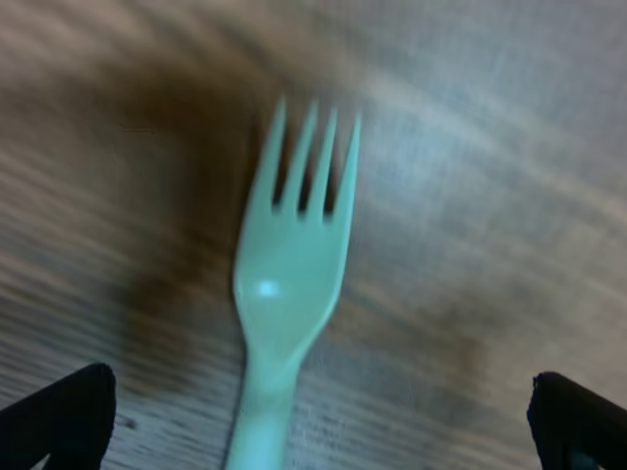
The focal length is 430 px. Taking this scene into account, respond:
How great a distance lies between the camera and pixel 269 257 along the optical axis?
0.102 m

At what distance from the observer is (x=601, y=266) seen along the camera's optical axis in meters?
0.110

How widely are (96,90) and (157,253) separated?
40 millimetres

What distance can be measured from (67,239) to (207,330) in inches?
1.57

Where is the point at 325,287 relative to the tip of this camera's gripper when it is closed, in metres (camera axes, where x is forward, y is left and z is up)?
(0.009, -0.001, 0.021)

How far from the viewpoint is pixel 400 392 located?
0.113 metres

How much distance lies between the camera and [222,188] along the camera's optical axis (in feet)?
0.335

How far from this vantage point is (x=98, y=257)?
10.4 centimetres

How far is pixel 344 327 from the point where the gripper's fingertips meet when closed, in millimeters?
19

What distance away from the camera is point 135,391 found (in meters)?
0.110

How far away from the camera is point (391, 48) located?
98mm

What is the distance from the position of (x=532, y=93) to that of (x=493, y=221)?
3.2 cm

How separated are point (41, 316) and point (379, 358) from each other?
85mm

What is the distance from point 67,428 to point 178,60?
79mm

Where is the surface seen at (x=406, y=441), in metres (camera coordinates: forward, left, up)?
(0.116, -0.026, -0.057)

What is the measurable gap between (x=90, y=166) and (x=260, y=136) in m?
0.040

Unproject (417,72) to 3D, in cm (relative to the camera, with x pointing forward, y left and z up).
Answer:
(10.0, -2.5, 3.9)

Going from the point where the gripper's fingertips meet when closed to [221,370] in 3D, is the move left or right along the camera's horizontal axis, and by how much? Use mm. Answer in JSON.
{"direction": "left", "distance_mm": 26}

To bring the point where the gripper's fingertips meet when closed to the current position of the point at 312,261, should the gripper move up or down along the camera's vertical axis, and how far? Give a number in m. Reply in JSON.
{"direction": "up", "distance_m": 0.027}

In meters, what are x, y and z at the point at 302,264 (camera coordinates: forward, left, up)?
(0.103, 0.003, -0.007)

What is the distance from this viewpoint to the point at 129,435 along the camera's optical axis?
11.2 cm

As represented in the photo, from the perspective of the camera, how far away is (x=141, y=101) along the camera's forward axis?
9.8 centimetres
